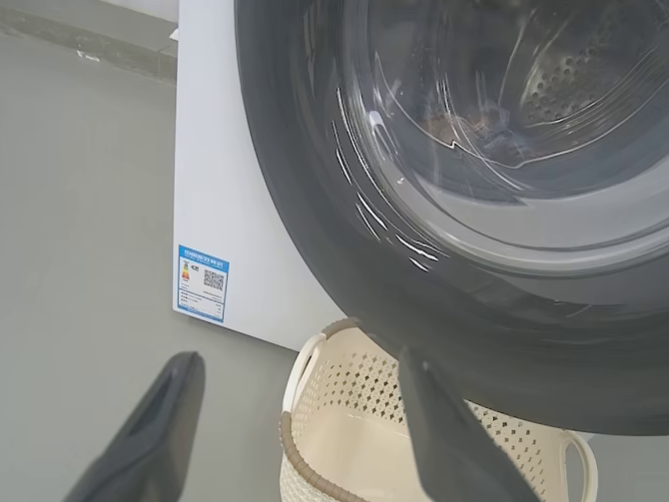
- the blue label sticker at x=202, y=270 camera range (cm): 59.7
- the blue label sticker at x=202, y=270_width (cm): 6.7
